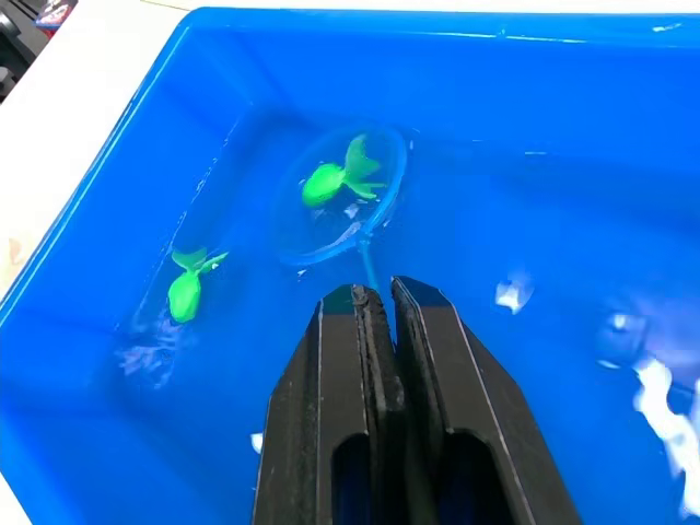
Q: How far is point (259, 98) from where the picture was taken?
A: 219 millimeters.
Q: Now find how far point (88, 176) is from point (37, 258).
A: 41 millimeters.
Q: Which is farther away in this picture, point (353, 396) or point (88, 176)?
A: Point (88, 176).
Q: Given point (37, 258) and point (18, 491), return the one farther from the camera.
A: Point (37, 258).
Q: Does the gap between the lens and point (475, 386) exceed 100 millimeters?
A: No.
Q: how far away is point (353, 396) from point (101, 373)
A: 194 millimeters.
